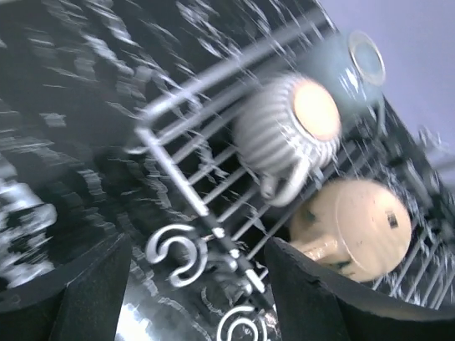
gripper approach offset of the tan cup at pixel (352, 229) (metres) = 0.09
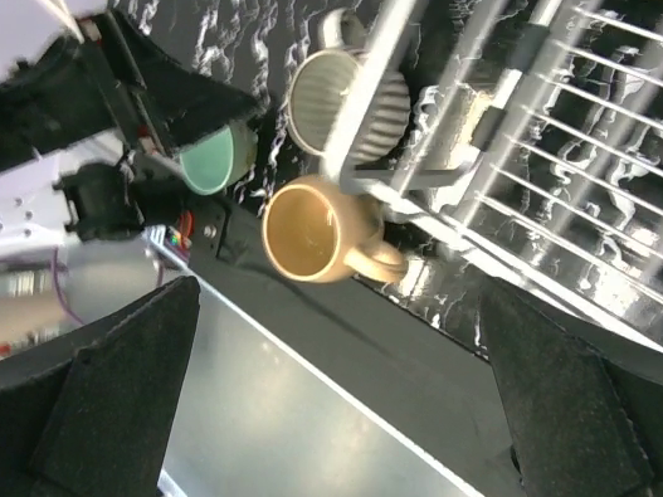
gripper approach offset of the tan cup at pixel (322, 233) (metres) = 0.22
